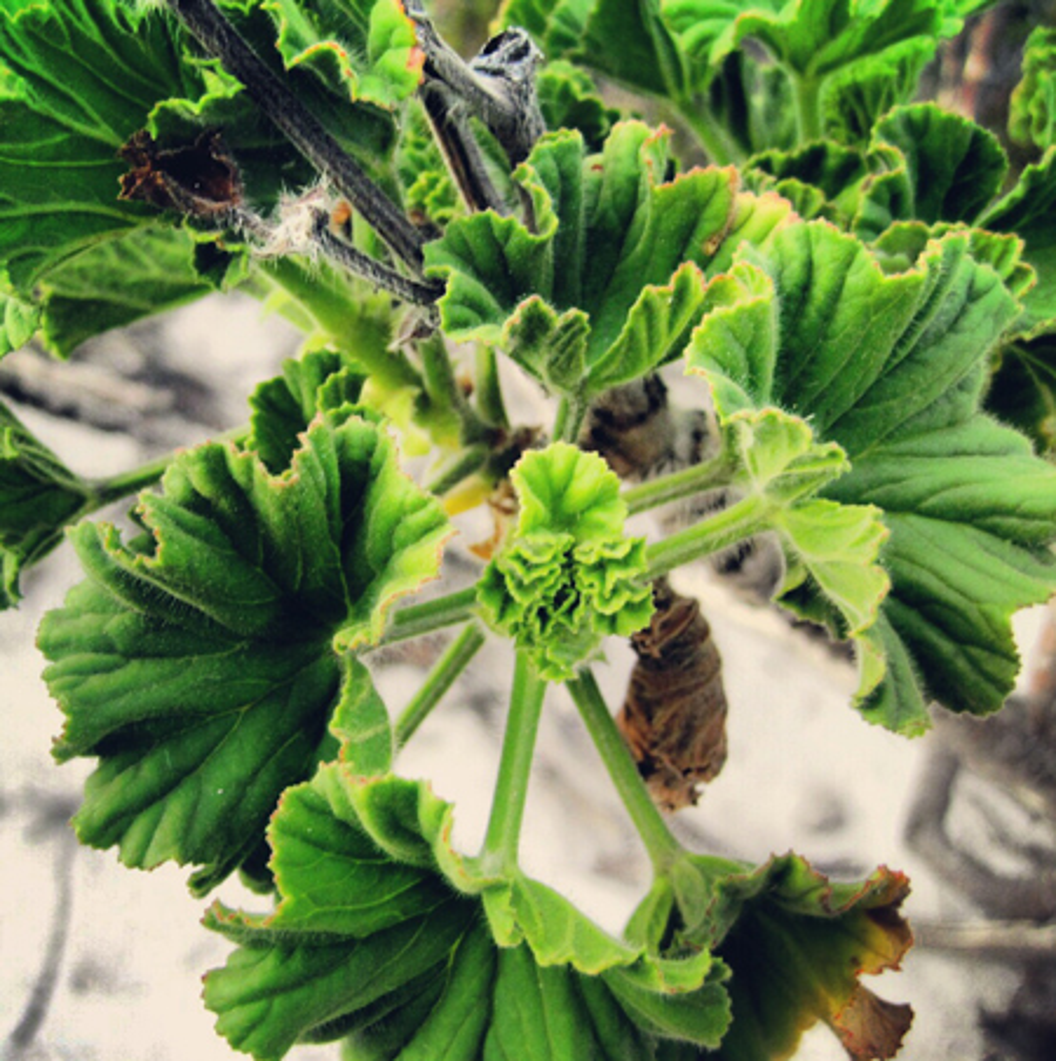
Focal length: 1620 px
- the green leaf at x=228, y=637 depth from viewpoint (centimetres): 21.8
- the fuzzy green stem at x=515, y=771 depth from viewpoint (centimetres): 22.3
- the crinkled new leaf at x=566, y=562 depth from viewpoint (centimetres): 20.3
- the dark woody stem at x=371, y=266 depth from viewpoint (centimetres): 20.6
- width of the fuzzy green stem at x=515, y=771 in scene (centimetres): 0.4
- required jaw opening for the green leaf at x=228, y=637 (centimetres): 6.7
